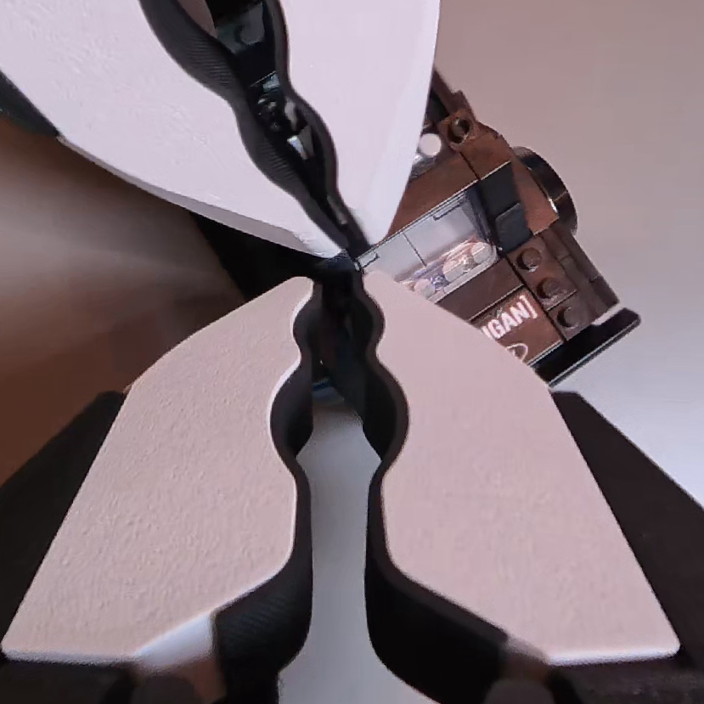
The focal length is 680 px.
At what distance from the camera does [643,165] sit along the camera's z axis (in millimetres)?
190

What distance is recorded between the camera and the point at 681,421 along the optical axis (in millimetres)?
184

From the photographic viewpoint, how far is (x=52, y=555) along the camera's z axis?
7.3cm

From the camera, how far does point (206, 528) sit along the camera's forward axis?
0.250ft

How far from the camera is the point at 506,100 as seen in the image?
18.8cm
